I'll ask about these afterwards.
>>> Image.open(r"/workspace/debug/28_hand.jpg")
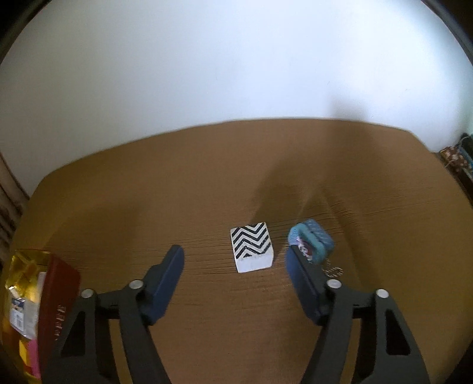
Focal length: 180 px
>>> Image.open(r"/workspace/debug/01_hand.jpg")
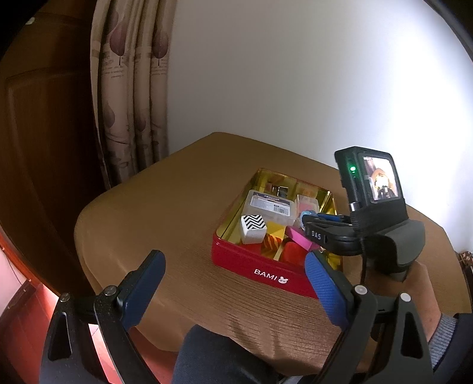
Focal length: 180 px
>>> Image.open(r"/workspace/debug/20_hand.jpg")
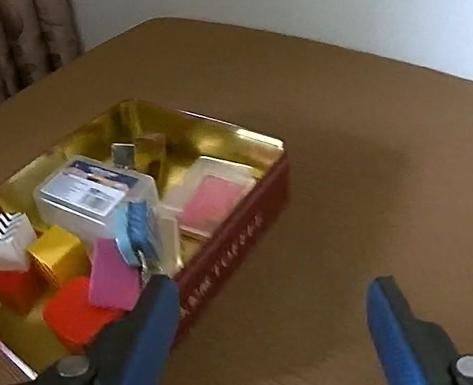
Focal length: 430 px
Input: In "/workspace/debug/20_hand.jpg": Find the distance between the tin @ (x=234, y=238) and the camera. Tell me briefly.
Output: The tin @ (x=234, y=238) is at a depth of 286 millimetres.
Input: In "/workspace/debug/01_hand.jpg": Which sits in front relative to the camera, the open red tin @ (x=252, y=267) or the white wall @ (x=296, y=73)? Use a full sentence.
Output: Comparing how far the open red tin @ (x=252, y=267) and the white wall @ (x=296, y=73) are from the camera, the nearer is the open red tin.
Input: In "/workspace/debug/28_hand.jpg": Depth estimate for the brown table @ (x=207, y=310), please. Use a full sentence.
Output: From the lens, the brown table @ (x=207, y=310) is about 170 millimetres away.
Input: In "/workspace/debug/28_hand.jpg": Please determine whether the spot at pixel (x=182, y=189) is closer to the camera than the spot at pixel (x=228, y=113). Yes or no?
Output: yes
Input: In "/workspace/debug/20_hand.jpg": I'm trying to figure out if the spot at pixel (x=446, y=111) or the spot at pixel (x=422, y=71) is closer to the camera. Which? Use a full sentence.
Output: Comparing the spot at pixel (x=446, y=111) and the spot at pixel (x=422, y=71), the smaller distance from the camera belongs to the spot at pixel (x=446, y=111).
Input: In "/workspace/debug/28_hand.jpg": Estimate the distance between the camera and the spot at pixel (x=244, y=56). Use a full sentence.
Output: In camera coordinates, the spot at pixel (x=244, y=56) has a depth of 271 millimetres.
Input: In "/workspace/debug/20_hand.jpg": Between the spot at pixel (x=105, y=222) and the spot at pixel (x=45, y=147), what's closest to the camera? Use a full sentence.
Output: Of the two, the spot at pixel (x=105, y=222) and the spot at pixel (x=45, y=147), the one nearest the camera is the spot at pixel (x=105, y=222).
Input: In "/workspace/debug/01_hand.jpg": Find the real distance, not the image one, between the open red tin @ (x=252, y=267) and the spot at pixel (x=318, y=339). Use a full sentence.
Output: The real-world distance between the open red tin @ (x=252, y=267) and the spot at pixel (x=318, y=339) is approximately 142 millimetres.
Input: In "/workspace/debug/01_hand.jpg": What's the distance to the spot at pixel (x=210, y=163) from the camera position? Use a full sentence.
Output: The spot at pixel (x=210, y=163) has a depth from the camera of 493 millimetres.
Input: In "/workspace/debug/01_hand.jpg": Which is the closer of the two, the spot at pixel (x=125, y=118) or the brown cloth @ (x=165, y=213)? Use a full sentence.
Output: Between the spot at pixel (x=125, y=118) and the brown cloth @ (x=165, y=213), the one closer to the camera is the brown cloth @ (x=165, y=213).
